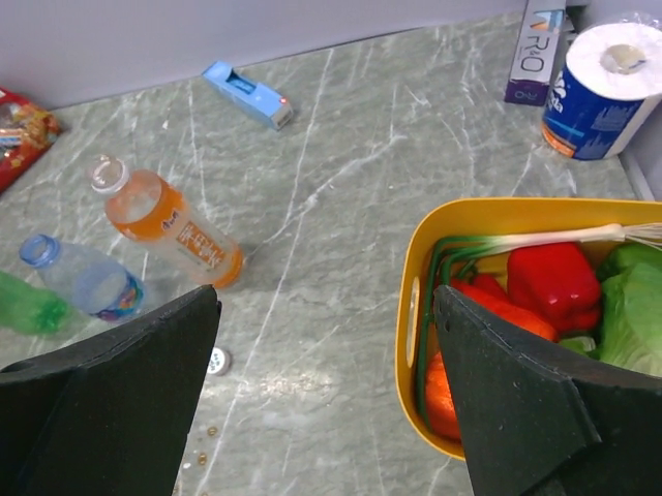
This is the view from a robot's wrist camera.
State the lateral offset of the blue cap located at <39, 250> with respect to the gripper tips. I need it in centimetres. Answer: left 27.4
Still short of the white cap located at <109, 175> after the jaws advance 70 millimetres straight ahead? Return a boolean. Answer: true
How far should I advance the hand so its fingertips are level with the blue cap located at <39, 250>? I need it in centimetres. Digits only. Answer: 15.3
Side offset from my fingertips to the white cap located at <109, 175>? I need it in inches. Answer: left 7.1
